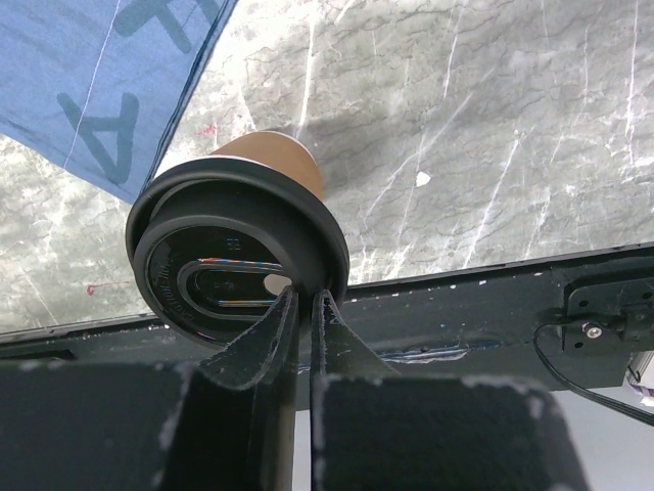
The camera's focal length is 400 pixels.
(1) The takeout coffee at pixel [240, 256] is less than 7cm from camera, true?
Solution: No.
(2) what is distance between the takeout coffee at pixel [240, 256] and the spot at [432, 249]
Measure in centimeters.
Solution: 16.4cm.
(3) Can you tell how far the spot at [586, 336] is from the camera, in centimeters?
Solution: 29.2cm.
